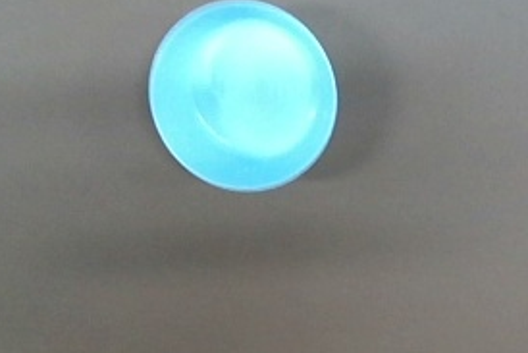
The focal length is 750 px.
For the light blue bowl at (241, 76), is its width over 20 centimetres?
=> No.
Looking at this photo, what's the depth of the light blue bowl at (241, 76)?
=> That's 51 centimetres.
